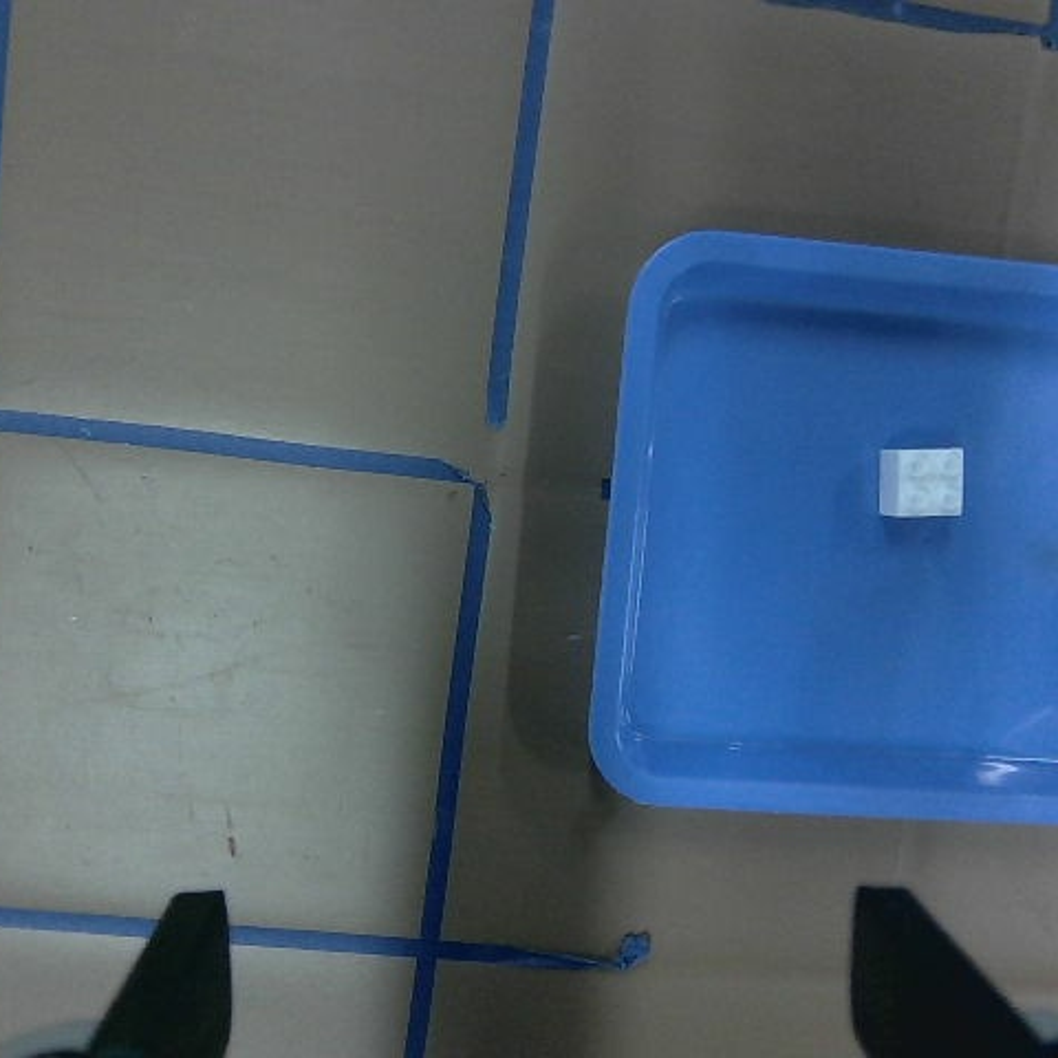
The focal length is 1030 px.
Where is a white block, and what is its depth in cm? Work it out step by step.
Pixel: (924, 479)
Edges: (880, 482), (962, 482)
Size in pixels = 962 - 880 = 82 px
Actual size ~ 3.6 cm
Depth = focal length * actual size / size in pixels = 1030 * 3.6 / 82 = 45.2 cm
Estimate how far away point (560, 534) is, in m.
0.483
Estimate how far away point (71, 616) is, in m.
0.469
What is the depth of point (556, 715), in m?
0.491
